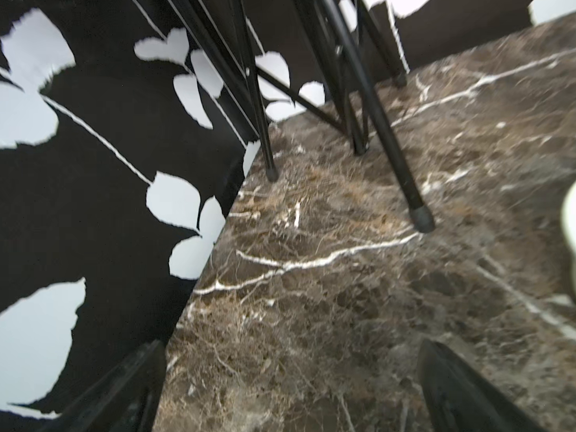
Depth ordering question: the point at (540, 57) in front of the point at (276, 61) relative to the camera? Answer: yes
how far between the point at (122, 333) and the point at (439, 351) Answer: about 34.7 cm
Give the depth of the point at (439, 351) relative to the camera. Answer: about 8.6 cm
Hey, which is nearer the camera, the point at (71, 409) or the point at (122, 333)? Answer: the point at (71, 409)
